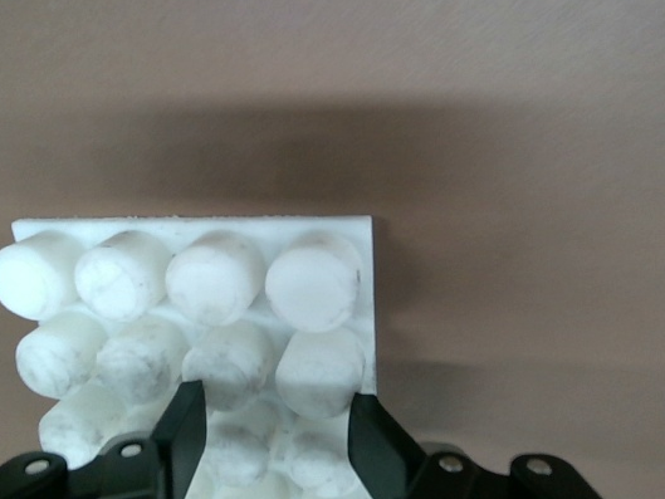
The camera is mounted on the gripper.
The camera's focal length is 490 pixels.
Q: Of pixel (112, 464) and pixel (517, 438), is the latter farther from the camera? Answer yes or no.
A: Yes
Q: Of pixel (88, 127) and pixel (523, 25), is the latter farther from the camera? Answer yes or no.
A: No
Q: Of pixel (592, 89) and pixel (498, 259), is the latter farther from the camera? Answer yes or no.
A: Yes
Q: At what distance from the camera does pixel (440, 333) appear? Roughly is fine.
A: Approximately 16 cm
